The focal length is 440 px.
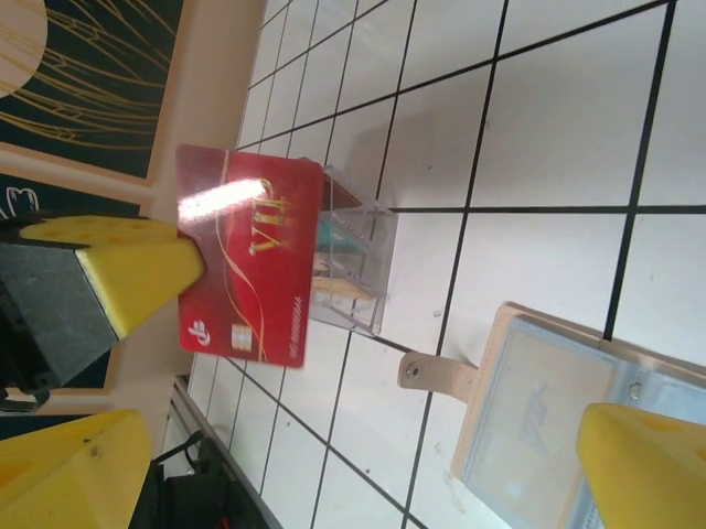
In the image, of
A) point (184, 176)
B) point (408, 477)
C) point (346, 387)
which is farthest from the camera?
point (346, 387)

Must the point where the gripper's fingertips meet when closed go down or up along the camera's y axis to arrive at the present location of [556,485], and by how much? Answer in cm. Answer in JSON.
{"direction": "down", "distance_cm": 6.5}

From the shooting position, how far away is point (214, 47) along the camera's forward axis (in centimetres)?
72.8

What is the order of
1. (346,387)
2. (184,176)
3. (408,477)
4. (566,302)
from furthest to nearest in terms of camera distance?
1. (346,387)
2. (408,477)
3. (566,302)
4. (184,176)

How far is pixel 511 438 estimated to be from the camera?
0.720ft

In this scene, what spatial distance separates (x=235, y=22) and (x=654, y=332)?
79.1 cm

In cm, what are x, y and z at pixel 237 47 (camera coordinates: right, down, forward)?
(-19.8, -38.2, 74.7)

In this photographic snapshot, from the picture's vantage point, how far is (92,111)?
2.120 feet

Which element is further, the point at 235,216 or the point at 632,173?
the point at 632,173

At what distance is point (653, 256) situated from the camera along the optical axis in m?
0.188

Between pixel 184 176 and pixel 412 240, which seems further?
pixel 412 240

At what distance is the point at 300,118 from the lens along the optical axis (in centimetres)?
51.1

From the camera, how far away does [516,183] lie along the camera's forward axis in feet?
0.827

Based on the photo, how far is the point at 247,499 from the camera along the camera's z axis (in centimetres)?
45.2

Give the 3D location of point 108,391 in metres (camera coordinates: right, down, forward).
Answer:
(-0.397, 0.200, 0.703)

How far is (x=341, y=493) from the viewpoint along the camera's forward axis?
33.6 cm

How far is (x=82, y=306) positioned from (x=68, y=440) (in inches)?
3.49

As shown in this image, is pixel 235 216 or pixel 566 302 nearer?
pixel 235 216

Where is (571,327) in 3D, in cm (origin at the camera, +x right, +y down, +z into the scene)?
(10.7, 2.9, 21.2)

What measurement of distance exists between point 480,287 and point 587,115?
0.354 feet

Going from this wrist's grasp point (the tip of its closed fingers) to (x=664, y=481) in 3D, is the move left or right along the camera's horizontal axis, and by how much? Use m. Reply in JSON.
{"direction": "right", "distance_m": 0.047}

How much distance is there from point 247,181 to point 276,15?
0.603m

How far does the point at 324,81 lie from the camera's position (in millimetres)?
475

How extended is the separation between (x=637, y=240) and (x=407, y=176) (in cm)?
17.3

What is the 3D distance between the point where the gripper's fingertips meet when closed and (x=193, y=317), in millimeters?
108

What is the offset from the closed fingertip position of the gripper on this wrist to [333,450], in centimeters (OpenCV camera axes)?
(-1.8, 11.4, 26.3)

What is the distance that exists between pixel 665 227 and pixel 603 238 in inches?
1.01
